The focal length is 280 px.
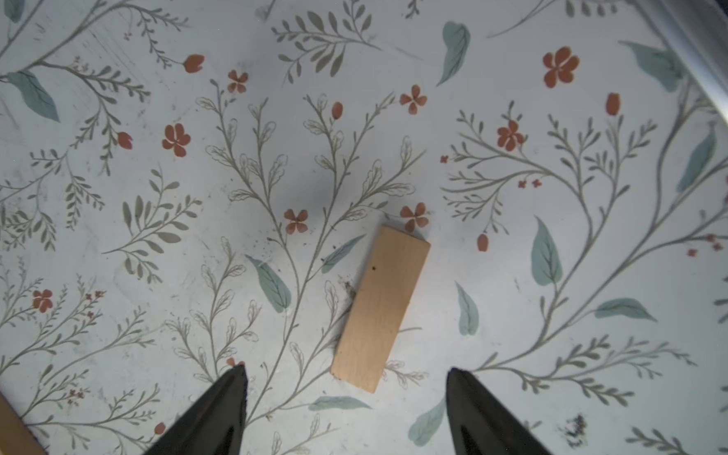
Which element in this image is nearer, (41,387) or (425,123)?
(425,123)

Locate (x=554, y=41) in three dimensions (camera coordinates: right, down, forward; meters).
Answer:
(0.090, -0.082, 0.135)

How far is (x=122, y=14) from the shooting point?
14.5cm

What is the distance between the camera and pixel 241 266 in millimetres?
152

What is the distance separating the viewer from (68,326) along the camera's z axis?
16.0 centimetres

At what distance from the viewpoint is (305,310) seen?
0.497ft

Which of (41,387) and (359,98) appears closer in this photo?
(359,98)

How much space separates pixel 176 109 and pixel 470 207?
6.51 inches

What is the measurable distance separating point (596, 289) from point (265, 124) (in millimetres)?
185

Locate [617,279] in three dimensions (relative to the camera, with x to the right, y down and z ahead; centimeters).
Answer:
(12.3, 2.4, 14.1)

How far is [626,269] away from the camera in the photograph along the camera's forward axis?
0.461 feet

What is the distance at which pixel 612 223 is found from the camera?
5.49 inches

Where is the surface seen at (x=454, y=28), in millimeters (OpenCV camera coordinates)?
(44, -90, 137)

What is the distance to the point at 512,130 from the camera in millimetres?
139

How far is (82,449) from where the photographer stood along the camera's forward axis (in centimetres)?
16.6

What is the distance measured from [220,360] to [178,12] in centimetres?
18.1

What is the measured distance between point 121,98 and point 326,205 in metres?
0.130

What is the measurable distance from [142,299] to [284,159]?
0.116 meters

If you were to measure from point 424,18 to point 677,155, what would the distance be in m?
0.133

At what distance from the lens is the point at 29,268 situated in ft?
0.522
